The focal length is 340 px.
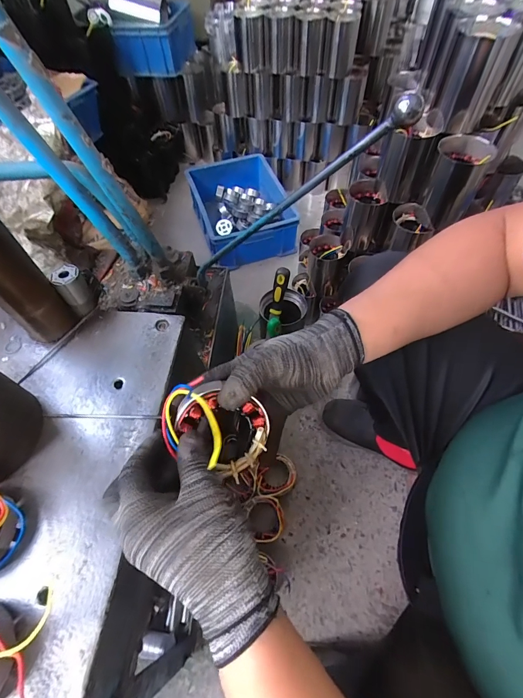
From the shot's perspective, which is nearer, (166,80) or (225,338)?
(225,338)

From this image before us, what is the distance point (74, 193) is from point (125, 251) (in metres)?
0.120

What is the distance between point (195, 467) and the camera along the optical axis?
277 millimetres

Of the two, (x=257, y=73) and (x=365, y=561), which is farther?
(x=257, y=73)

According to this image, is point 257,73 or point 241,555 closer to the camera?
point 241,555

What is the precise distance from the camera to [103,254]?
0.715 metres

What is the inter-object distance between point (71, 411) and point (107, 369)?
67 mm

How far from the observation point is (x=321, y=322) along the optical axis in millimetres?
346

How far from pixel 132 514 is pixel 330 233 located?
784mm

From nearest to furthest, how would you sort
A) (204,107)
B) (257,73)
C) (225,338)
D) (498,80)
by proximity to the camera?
1. (498,80)
2. (225,338)
3. (257,73)
4. (204,107)

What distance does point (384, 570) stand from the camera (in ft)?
2.291

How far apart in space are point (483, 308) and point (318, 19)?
1079 mm

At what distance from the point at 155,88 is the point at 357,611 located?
1781 millimetres

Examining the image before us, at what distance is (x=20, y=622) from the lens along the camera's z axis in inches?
12.75

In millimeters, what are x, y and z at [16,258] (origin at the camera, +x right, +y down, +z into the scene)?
(-284, -104, 399)

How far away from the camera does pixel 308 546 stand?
2.379ft

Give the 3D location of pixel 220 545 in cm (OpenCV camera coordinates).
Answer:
(-2.9, 13.6, 23.9)

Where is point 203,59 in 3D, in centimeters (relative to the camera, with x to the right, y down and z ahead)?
(-25.6, -128.0, 152.5)

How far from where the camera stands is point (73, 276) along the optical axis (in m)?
0.458

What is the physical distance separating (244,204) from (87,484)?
0.979 meters

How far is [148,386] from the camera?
0.446 meters

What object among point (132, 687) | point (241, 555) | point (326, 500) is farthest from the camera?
point (326, 500)

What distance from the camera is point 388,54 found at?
1.135 meters
